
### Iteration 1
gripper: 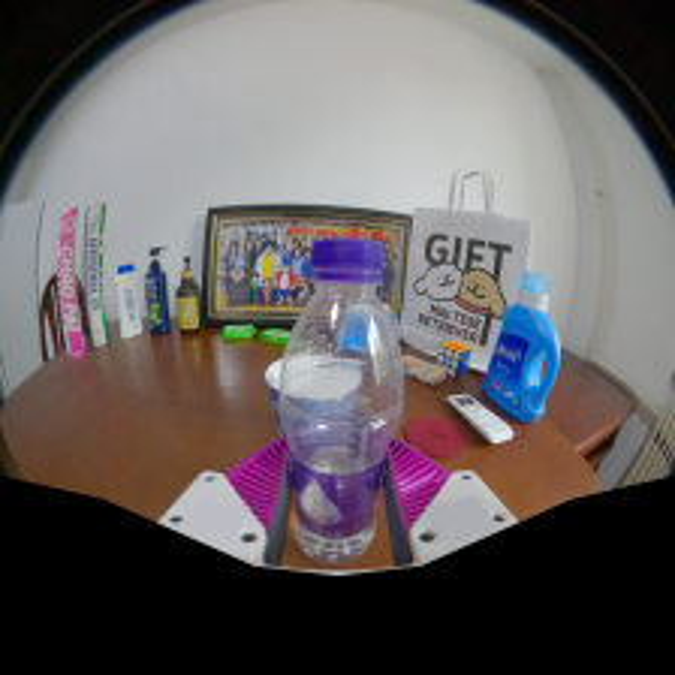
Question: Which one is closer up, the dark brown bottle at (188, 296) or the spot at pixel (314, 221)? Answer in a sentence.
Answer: The dark brown bottle at (188, 296) is nearer the lens.


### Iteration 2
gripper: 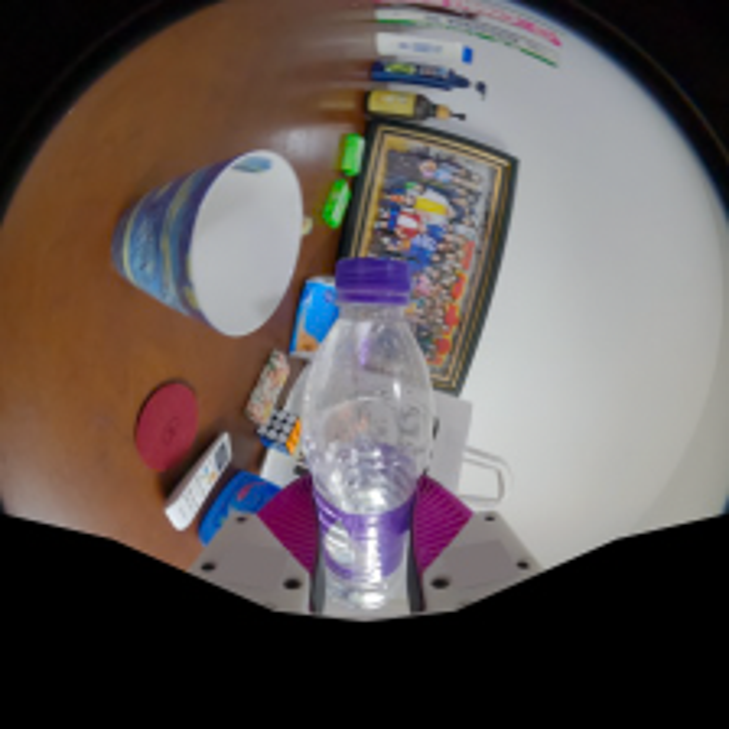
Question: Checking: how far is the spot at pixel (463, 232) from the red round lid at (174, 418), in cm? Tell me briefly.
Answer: Around 60.6 cm.

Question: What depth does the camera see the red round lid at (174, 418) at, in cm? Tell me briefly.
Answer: 22.0 cm from the camera.

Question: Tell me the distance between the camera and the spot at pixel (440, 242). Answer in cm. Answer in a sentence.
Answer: The spot at pixel (440, 242) sits about 55.2 cm away.

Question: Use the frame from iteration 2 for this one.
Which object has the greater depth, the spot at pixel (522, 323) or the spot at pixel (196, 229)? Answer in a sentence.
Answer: The spot at pixel (522, 323) is the farther one.

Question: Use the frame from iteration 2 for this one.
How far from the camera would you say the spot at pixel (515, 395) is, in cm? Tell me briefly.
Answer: 71.5 cm, roughly.

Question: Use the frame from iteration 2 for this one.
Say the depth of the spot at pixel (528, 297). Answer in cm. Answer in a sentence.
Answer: I'd estimate 61.2 cm.

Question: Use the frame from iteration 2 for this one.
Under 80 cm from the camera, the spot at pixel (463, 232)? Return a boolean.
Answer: True

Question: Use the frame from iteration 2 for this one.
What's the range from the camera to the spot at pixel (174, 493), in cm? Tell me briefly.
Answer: About 21.3 cm from the camera.

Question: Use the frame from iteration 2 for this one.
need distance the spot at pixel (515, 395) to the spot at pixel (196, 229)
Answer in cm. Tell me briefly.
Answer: roughly 80.7 cm

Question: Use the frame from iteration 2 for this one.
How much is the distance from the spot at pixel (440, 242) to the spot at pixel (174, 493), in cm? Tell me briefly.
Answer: ~62.3 cm

